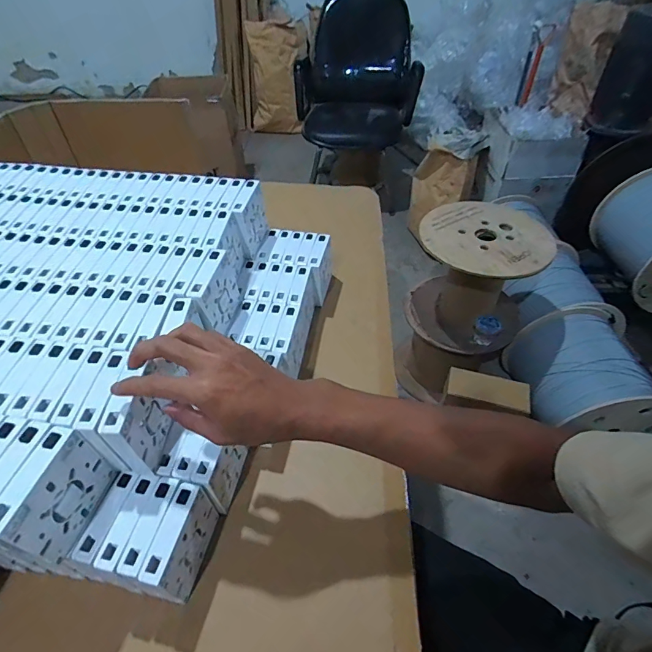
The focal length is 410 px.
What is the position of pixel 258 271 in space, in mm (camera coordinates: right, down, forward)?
(-102, -83, 618)

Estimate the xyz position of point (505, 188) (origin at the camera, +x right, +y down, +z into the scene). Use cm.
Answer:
(72.4, -55.5, 164.7)

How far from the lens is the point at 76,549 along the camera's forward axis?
35.7 centimetres

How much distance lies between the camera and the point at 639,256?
156.9cm

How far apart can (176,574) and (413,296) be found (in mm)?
1076

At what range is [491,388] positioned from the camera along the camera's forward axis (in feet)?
3.58

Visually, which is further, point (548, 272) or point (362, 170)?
point (362, 170)

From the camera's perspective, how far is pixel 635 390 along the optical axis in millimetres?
1066

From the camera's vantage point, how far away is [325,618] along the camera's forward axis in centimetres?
39.7

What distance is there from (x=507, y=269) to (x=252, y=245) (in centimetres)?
65.8

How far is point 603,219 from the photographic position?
1531 millimetres

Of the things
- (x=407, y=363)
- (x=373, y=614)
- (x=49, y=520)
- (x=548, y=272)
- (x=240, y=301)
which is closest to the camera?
(x=49, y=520)

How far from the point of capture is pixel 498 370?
145.6 cm

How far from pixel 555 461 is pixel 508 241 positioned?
2.817ft

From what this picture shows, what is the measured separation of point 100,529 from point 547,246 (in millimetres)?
1113

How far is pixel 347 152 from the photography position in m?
2.00

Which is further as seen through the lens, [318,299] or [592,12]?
[592,12]

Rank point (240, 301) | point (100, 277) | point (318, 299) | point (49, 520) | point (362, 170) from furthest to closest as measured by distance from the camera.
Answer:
point (362, 170) → point (318, 299) → point (240, 301) → point (100, 277) → point (49, 520)

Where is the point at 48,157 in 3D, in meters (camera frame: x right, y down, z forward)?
(-0.599, -0.365, 0.881)

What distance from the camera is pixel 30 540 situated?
1.036ft

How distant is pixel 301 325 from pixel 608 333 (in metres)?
1.05

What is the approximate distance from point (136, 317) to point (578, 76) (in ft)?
6.98

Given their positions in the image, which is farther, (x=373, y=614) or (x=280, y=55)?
(x=280, y=55)
